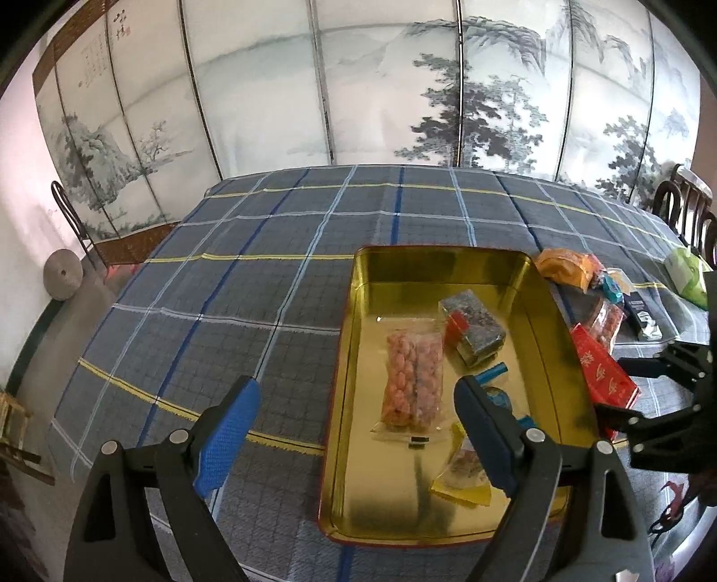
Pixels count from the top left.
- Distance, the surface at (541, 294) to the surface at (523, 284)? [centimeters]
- ~3.7 centimeters
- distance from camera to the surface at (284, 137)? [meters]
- The camera is 0.915 meters from the surface at (284, 137).
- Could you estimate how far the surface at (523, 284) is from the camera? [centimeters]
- 24.6 centimeters or so.
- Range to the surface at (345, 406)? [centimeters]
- The surface at (345, 406) sits about 19.3 centimeters away.
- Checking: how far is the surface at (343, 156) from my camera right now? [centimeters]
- Close to 97.9 centimeters.
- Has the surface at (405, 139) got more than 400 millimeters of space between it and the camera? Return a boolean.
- true
